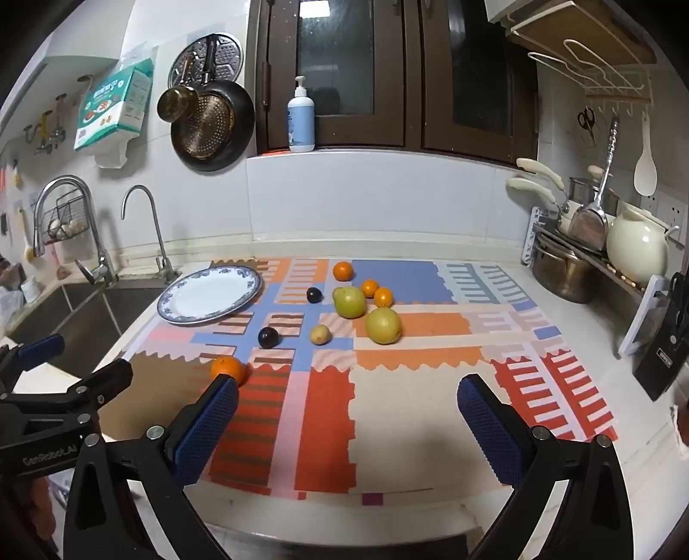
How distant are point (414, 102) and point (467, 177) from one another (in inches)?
8.86

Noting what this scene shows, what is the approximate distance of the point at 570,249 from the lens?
0.418 m

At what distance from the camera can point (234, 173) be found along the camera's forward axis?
531 mm

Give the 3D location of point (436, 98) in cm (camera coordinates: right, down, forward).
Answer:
(21.4, -48.1, 48.7)

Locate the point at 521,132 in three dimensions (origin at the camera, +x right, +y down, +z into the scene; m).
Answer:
(0.474, -0.450, 0.507)

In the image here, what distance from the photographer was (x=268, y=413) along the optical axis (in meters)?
0.259

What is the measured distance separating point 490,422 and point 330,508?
17.9 centimetres

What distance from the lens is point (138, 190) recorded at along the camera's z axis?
1.730 ft

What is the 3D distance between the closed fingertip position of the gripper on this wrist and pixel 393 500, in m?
0.152

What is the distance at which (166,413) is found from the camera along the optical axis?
23.9cm

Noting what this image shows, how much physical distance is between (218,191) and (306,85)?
0.342m

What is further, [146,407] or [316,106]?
[316,106]

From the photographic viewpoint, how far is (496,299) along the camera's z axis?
46.3cm

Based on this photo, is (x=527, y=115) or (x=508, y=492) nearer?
(x=508, y=492)

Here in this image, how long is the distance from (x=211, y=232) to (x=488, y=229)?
71.2cm

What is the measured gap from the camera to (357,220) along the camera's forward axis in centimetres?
59.6

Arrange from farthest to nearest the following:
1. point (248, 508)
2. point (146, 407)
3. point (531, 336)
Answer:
point (531, 336), point (146, 407), point (248, 508)

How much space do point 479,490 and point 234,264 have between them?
0.624 m

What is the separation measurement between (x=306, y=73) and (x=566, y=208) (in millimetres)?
695

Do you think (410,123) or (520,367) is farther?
(410,123)

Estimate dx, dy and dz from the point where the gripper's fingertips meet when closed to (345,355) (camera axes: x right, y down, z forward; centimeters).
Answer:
(-0.5, 4.0, 21.3)

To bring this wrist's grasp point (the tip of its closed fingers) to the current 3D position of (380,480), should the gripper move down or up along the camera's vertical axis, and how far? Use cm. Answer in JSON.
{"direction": "down", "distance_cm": 12.8}

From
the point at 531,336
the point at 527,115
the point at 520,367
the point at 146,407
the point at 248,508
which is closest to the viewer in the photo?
the point at 248,508

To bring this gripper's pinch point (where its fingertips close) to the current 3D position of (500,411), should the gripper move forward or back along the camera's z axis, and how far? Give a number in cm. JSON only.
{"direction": "back", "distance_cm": 5.5}

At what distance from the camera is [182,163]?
1.657 ft

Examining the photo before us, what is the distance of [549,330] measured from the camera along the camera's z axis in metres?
0.365

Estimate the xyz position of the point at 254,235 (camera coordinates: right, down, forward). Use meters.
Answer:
(-0.231, -0.149, 0.613)
